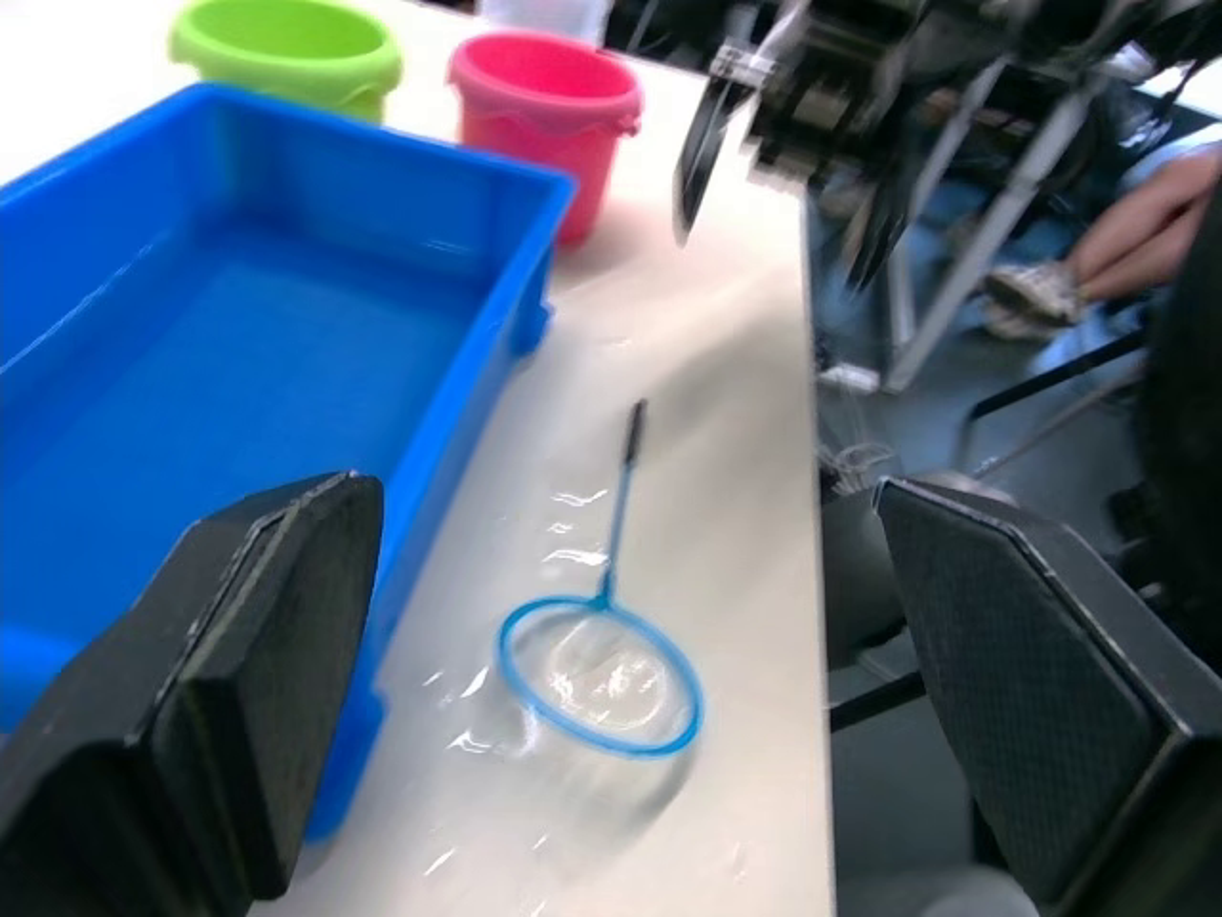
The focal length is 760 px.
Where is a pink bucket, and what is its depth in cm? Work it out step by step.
Location: (548, 100)
Endpoints: (458, 89), (611, 160)
Size in pixels = √((611 − 458)² + (160 − 89)²) = 169 px
Physical size ≈ 9.7 cm
Distance = focal length × physical size / size in pixels = 760 × 9.7 / 169 = 43.6 cm
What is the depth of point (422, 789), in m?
0.229
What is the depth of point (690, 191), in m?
0.362
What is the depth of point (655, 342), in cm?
42.7
